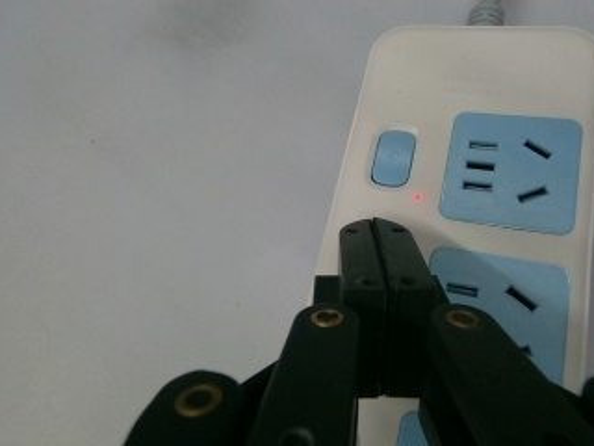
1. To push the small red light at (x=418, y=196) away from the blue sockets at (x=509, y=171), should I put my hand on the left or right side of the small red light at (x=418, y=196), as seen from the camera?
right
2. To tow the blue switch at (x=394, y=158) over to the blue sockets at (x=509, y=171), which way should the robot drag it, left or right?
right
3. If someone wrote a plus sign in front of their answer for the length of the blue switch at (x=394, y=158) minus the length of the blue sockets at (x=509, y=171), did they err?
yes
